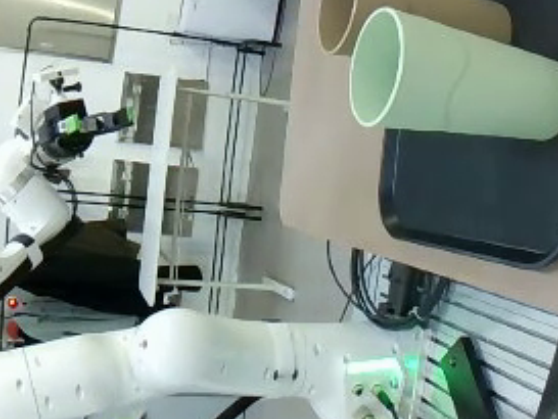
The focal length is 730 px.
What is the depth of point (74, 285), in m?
4.072
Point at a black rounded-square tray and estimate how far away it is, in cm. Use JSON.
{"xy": [499, 199], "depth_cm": 62.9}
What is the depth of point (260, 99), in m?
4.233
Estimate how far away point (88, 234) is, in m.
4.099
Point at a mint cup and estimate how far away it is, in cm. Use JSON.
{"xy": [430, 76], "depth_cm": 48.4}
